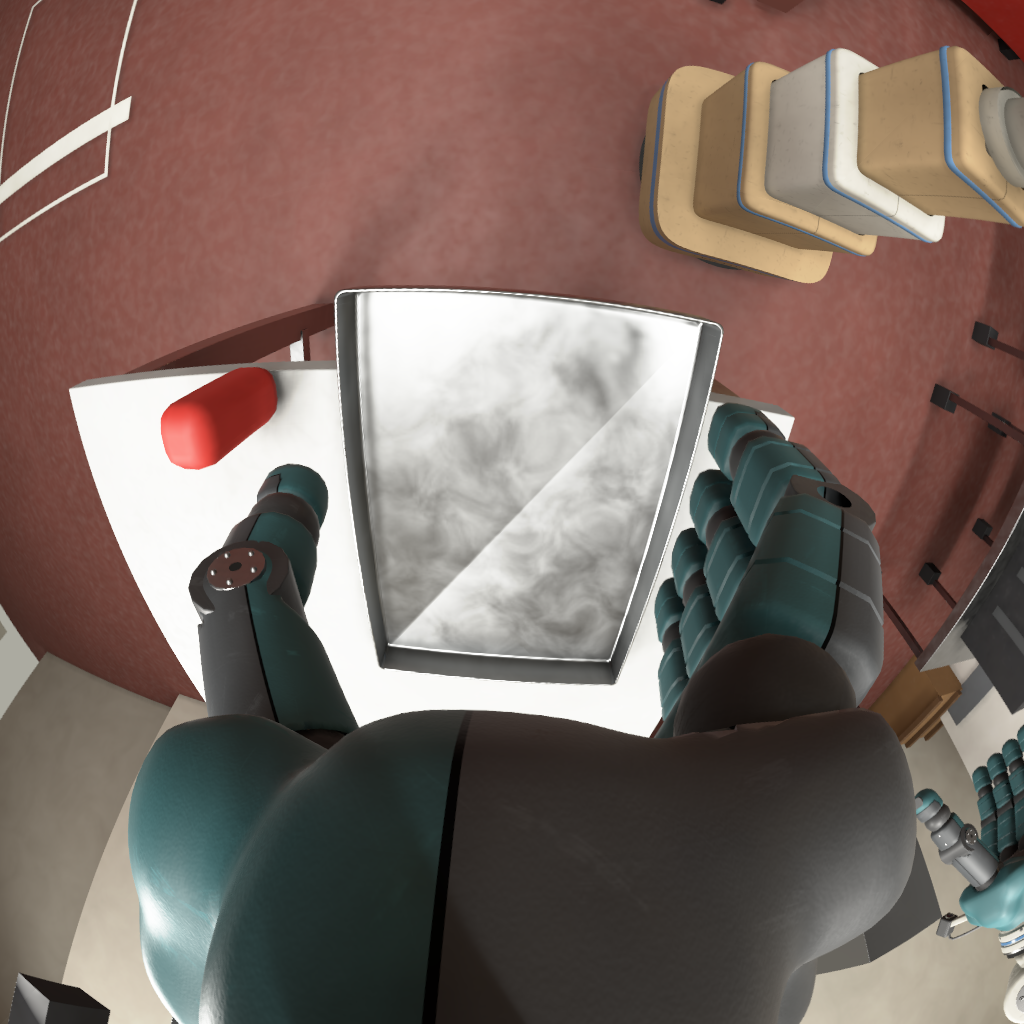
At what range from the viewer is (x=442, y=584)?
0.519 metres

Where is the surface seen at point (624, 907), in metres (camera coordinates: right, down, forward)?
(0.007, 0.024, 0.019)

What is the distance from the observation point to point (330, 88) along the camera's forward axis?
2.461 feet

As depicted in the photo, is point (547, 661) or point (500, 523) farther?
point (547, 661)

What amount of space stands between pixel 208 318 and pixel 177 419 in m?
1.239

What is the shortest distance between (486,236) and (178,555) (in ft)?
3.364

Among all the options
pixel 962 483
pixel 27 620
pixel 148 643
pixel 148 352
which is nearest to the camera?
pixel 148 352

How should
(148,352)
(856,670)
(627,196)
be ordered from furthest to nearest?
1. (148,352)
2. (627,196)
3. (856,670)

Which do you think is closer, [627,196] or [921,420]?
[627,196]

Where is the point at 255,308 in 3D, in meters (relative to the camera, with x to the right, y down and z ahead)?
(-0.786, -0.624, 1.101)

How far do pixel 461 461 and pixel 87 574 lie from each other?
2872 millimetres

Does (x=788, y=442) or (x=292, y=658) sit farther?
(x=788, y=442)

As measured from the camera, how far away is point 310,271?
1053mm

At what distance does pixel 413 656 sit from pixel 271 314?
1133 millimetres

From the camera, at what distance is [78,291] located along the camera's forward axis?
977 mm

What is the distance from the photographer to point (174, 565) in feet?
1.742

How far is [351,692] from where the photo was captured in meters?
0.660

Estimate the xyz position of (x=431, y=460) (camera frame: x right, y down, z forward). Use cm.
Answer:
(-8.0, -5.1, 43.3)

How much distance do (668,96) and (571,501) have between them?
0.988 meters

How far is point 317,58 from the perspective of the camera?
68.5 centimetres

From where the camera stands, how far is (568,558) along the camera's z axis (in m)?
0.493

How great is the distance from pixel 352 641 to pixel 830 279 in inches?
61.76

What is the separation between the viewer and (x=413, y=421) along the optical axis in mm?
411
